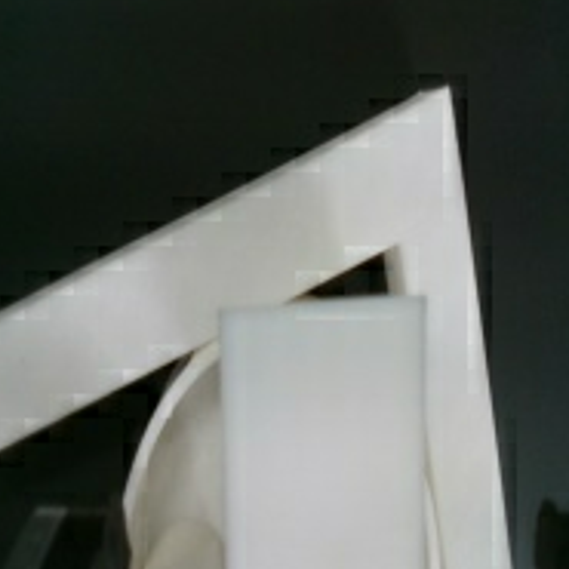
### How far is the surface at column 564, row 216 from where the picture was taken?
0.175 m

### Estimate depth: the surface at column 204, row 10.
0.165 m

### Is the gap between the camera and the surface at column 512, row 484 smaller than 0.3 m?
Yes

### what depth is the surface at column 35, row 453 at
0.177 m

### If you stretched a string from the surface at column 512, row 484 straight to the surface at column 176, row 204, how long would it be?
0.138 m

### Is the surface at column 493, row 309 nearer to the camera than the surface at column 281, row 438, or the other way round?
The surface at column 281, row 438

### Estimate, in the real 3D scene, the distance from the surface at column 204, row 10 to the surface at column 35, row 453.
0.107 m

